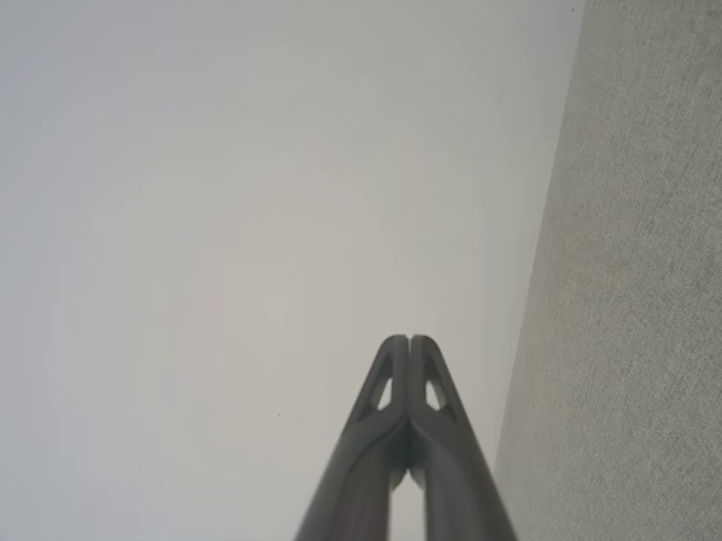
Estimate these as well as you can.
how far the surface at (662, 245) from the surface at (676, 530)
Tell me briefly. Close to 12.5 cm.
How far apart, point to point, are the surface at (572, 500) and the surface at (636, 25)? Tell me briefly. Around 29.5 cm.
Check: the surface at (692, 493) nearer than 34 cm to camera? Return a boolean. true
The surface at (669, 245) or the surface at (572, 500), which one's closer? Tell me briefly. Pretty sure it's the surface at (669, 245).
